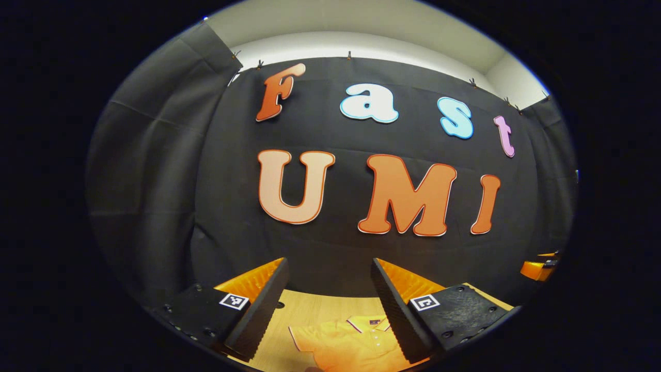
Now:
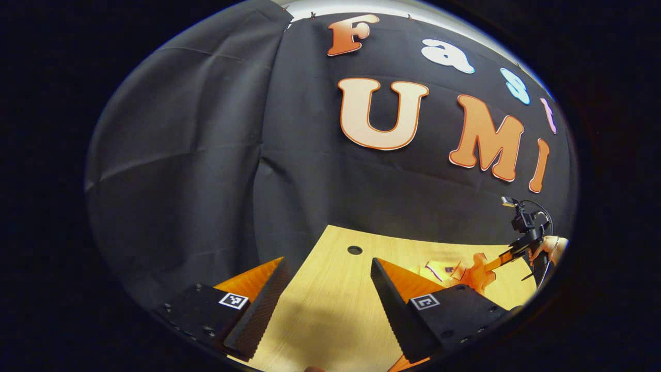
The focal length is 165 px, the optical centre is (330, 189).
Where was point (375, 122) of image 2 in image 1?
[286, 197]
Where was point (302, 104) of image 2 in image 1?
[227, 178]
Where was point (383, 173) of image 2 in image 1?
[296, 243]
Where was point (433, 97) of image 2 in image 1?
[341, 164]
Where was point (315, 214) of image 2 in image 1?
hidden
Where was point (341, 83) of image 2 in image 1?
[260, 156]
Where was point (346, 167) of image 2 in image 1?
[264, 237]
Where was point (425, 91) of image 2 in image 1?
[332, 159]
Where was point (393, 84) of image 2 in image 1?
[302, 156]
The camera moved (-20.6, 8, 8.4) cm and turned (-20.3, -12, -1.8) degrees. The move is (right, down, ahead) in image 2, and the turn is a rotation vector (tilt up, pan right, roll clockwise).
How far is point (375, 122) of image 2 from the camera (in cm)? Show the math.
Same point in image 1: (286, 197)
Lens distortion: too large to triangulate
Depth by eye ≈ 55.1 cm
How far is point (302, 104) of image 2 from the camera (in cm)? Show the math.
Same point in image 1: (227, 178)
Lens distortion: too large to triangulate
Depth by eye ≈ 56.0 cm
